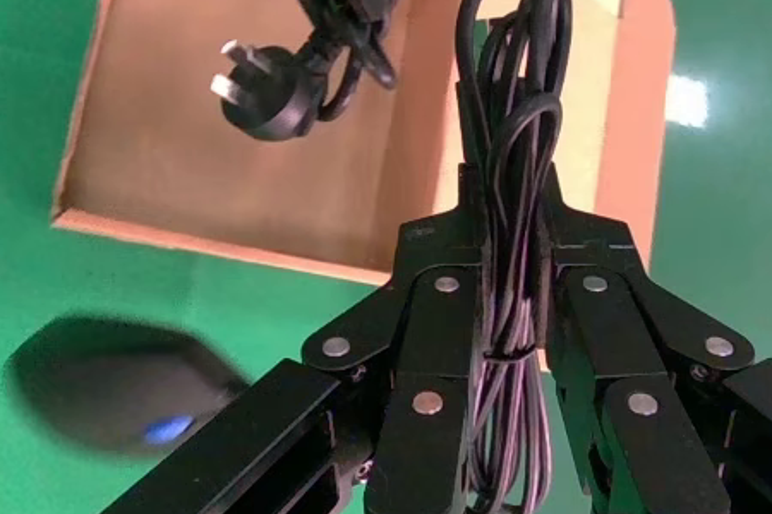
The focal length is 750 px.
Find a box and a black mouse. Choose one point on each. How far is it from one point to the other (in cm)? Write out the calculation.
Box: at (301, 203), depth ~ 43.8 cm
Black mouse: at (124, 382), depth ~ 38.2 cm
Offset across the image ~ 12.1 cm
Depth offset = 43.8 - 38.2 = 5.6 cm
Distance = sqrt(offset across the image**2 + depth offset**2) = sqrt(12.1**2 + 5.6**2) = 13.3 cm
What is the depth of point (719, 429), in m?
0.098
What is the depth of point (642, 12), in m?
0.587
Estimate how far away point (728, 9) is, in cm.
65.6
